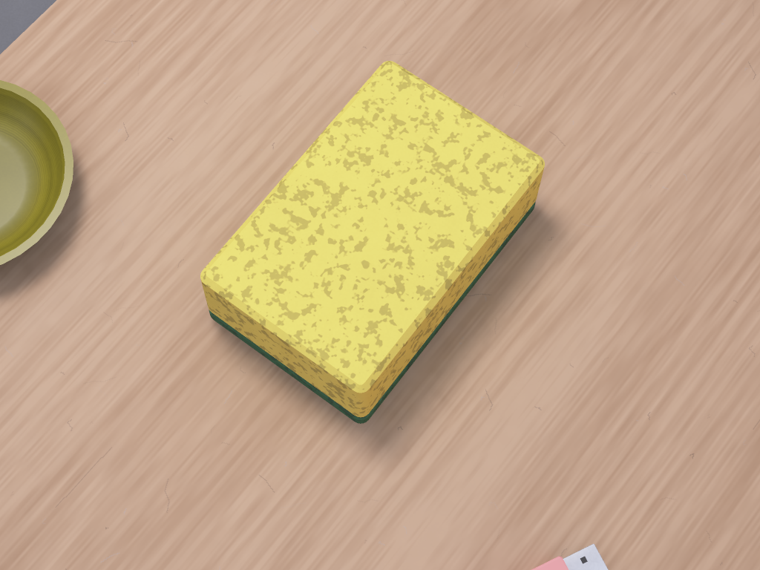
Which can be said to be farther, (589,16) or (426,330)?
(589,16)

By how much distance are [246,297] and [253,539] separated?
3.12 inches

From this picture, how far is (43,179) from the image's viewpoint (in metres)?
0.52

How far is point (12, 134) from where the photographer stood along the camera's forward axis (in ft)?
1.73

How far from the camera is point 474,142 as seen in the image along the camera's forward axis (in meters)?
0.49

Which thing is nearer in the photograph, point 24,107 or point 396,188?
point 396,188

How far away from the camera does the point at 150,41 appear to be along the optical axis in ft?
1.80

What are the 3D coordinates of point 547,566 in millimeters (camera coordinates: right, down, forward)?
(53, 89, 464)

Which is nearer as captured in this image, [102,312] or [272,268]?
[272,268]

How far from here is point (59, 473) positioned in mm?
483

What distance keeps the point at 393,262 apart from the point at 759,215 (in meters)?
0.14

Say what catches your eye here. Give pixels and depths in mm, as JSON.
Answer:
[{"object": "sponge", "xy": [372, 240], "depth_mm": 479}]

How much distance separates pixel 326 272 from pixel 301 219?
0.02m

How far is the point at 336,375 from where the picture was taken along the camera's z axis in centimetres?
46.2

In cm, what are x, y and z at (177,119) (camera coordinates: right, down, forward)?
(-7.4, -6.1, 53.6)

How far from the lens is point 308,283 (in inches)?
18.61

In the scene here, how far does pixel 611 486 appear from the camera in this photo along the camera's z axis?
48.4 cm

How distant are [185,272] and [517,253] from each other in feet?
0.39
